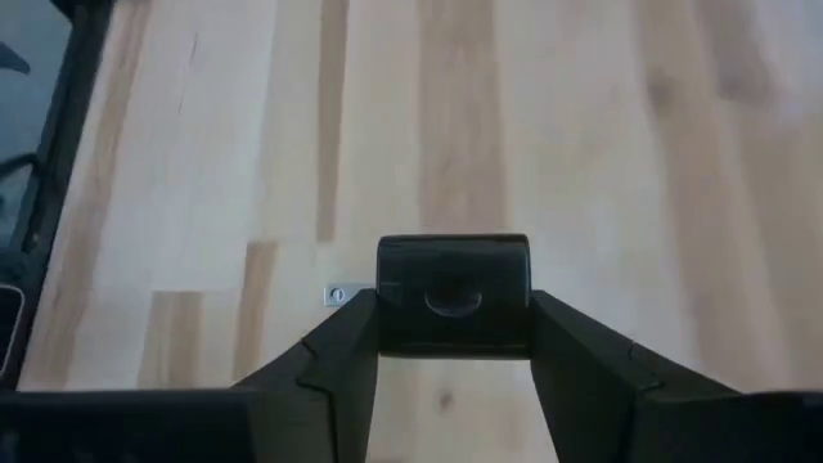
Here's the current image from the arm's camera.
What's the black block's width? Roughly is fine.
around 0.04 m
